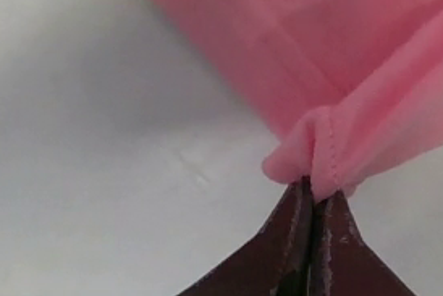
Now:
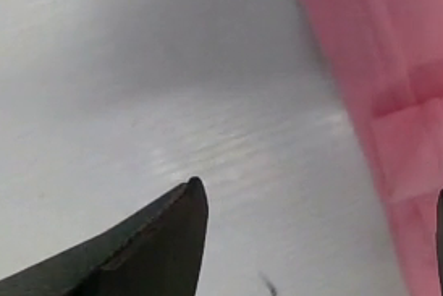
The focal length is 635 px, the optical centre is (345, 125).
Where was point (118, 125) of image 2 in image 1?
out of view
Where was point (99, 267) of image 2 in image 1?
on the gripper
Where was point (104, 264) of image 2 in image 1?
on the gripper
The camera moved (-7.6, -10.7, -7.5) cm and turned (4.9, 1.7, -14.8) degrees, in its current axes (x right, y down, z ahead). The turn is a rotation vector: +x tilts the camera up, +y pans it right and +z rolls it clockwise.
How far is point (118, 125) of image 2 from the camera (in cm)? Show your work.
In image 1: out of view, so can't triangulate
Depth by eye ≈ 19.0 cm
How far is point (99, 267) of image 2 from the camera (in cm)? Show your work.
In image 1: it moves with the camera, so can't triangulate
Depth by eye ≈ 9.2 cm
